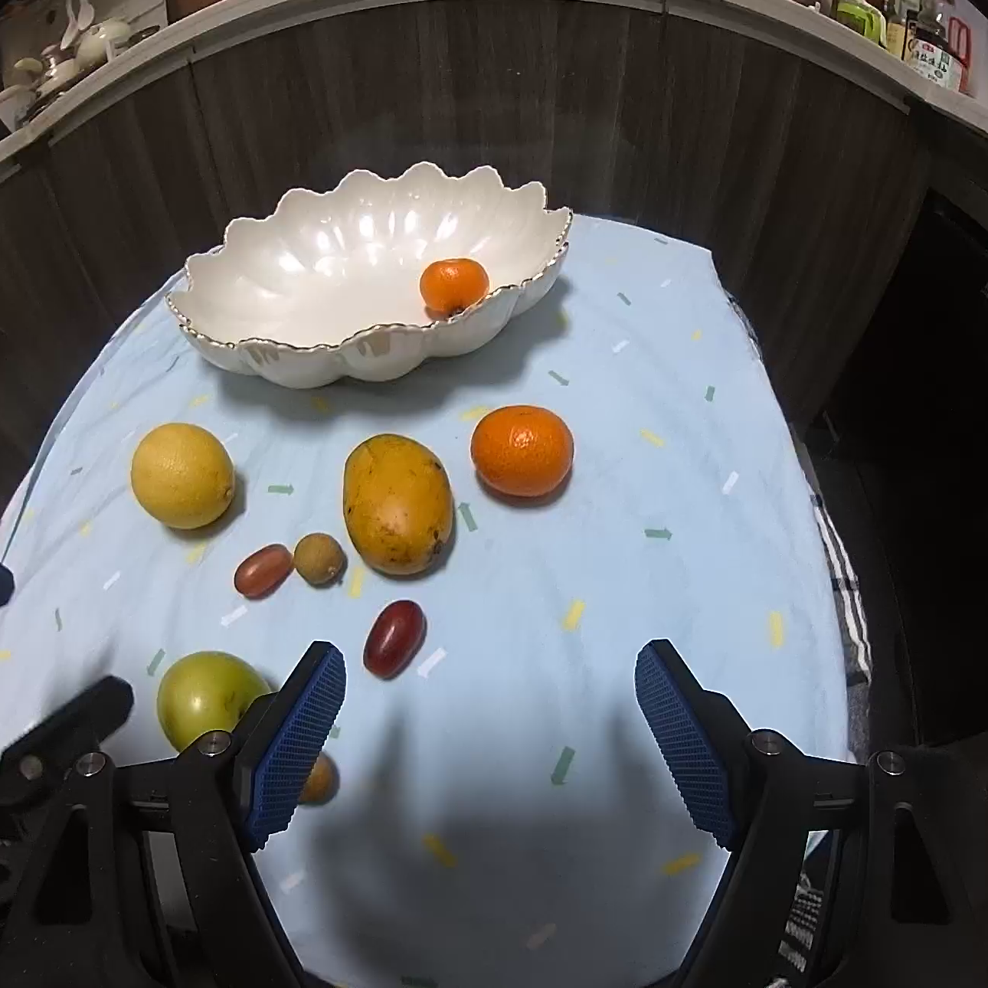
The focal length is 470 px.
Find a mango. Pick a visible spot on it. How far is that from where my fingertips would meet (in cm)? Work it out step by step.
Where the fingertips would meet: pixel (493, 650), depth ≈ 12.9 cm
Mango: pixel (399, 503), depth ≈ 18.9 cm
Ahead = object depth − fingertip depth = 18.9 − 12.9 = 6.0 cm
Right of the fingertips ≈ -3.7 cm
Down from the fingertips ≈ -4.3 cm
Distance = √(ahead² + right² + down²) = √(6.0² + (-3.7)² + (-4.3)²) = 8.3 cm
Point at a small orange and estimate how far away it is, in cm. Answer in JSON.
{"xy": [455, 286], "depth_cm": 27.4}
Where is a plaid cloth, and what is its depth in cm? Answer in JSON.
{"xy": [843, 582], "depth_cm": 19.9}
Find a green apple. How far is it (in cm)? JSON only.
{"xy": [206, 696], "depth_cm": 13.7}
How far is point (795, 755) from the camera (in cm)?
6.4
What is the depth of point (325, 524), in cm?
22.2
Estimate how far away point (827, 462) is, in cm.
67.0
